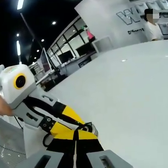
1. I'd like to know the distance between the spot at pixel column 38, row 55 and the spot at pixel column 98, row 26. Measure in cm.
372.4 cm
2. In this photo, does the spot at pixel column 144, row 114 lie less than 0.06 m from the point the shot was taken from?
no
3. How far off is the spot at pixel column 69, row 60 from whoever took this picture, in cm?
257.2 cm
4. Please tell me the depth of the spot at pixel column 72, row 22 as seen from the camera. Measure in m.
2.743 m
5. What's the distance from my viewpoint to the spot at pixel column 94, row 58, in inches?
84.2 in
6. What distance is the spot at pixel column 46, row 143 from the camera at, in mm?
151 mm
